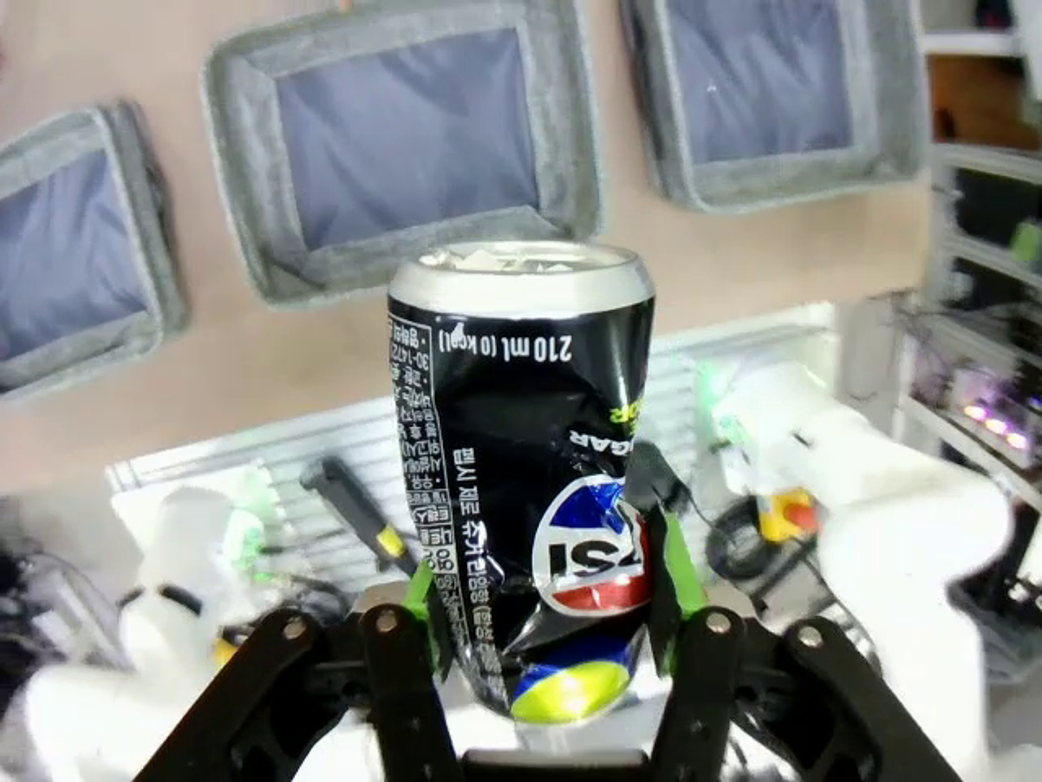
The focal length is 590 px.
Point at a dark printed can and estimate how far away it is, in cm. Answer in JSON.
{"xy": [523, 338], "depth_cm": 10.0}
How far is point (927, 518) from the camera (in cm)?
45.9
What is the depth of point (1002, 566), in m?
1.649
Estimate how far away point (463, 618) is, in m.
0.124
